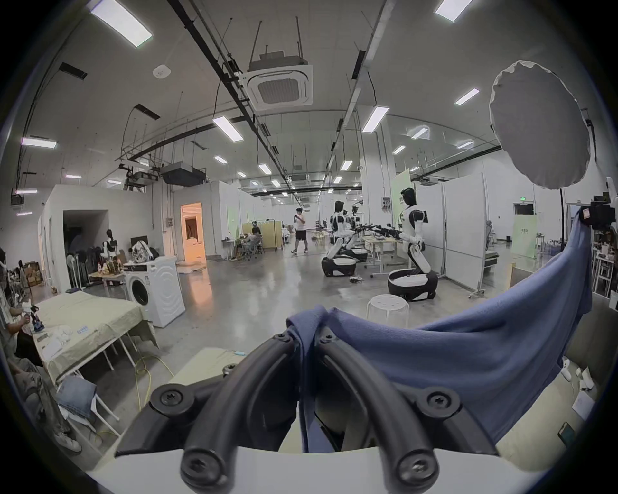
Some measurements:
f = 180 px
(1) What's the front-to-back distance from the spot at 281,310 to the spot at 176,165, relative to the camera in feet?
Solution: 7.0
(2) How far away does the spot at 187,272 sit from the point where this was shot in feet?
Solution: 15.3
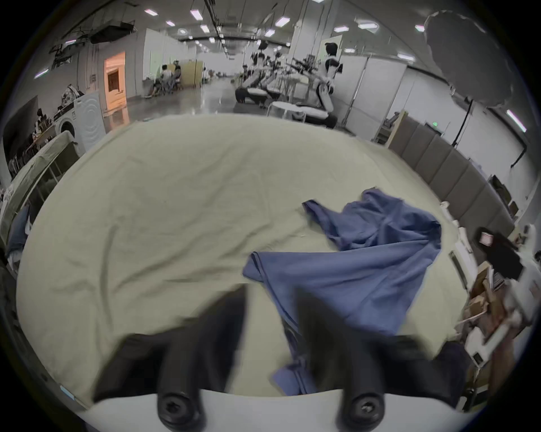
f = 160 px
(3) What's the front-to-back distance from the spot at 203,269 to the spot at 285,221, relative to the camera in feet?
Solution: 0.3
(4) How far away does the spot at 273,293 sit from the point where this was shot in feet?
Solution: 0.6
